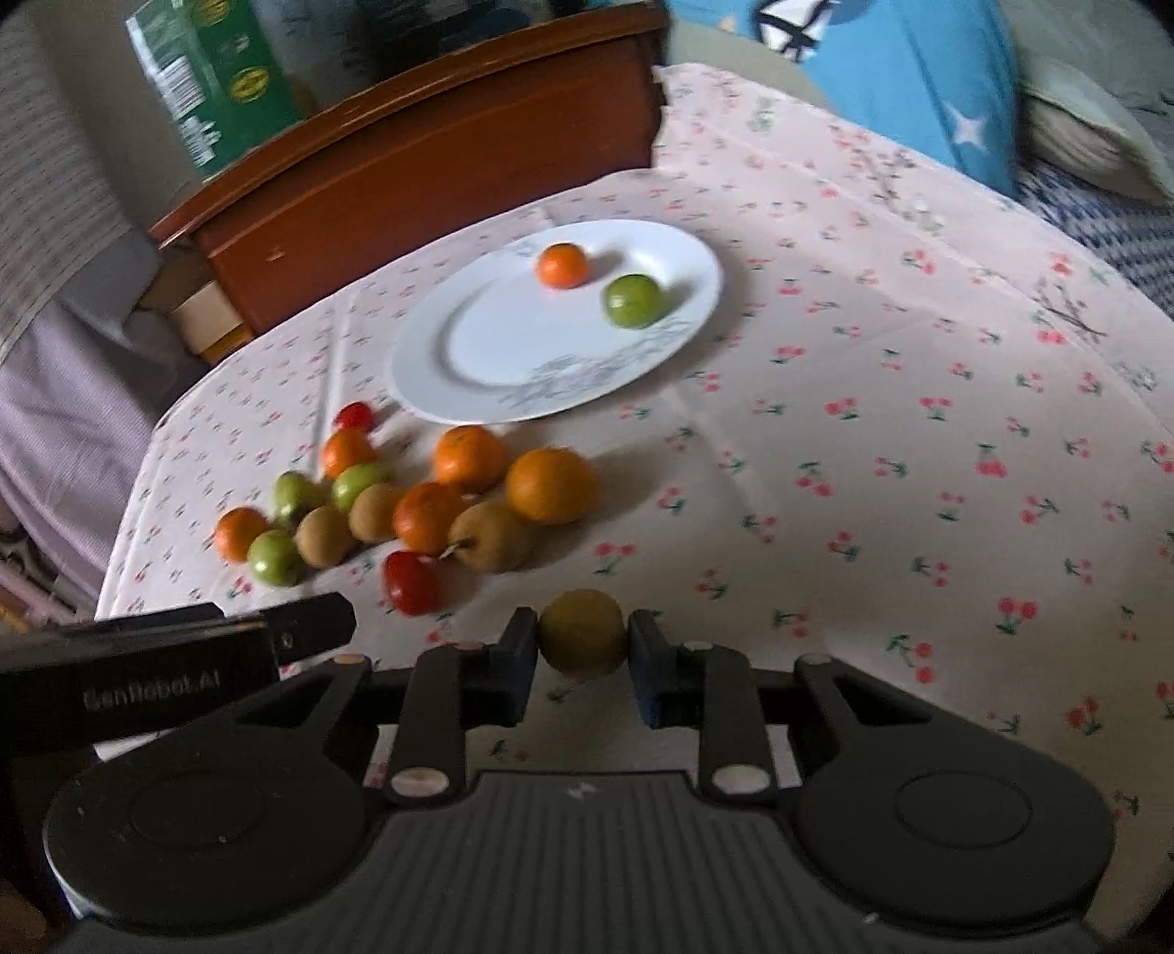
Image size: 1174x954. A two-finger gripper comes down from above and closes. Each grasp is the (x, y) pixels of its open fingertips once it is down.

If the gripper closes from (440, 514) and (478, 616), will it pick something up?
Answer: No

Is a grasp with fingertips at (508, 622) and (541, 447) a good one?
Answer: Yes

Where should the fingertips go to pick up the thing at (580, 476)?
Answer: [[503, 486], [559, 561]]

